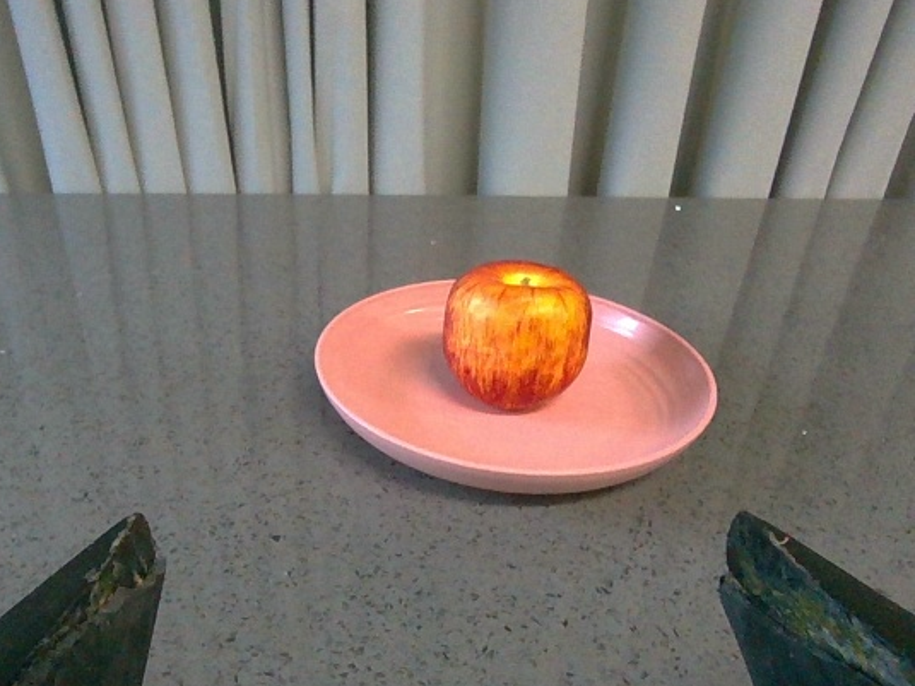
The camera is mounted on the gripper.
Hooking the plate near (638, 402) and towing it rightward across the picture would take it which way, away from the centre or toward the centre? -> away from the centre
Suppose a robot drags the plate near (638, 402) a little to the left. Relative to the image, is that away from the centre or toward the centre? -> toward the centre
